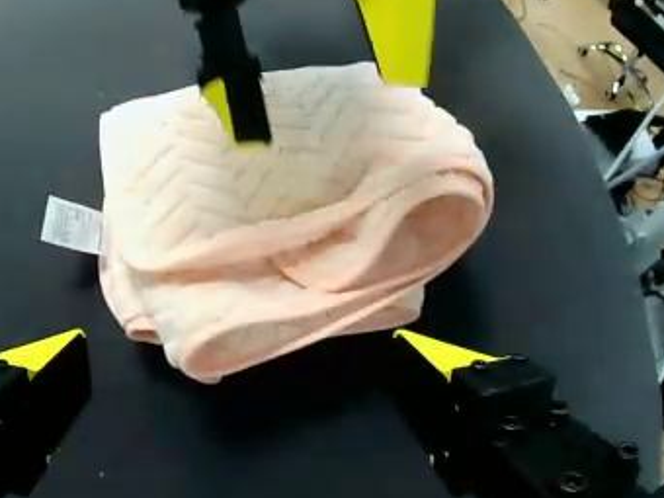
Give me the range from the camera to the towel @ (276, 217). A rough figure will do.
8 inches.
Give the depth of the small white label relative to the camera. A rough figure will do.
8 inches.
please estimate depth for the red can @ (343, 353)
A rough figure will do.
I don't see the red can anywhere in the frame.
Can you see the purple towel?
Nope.
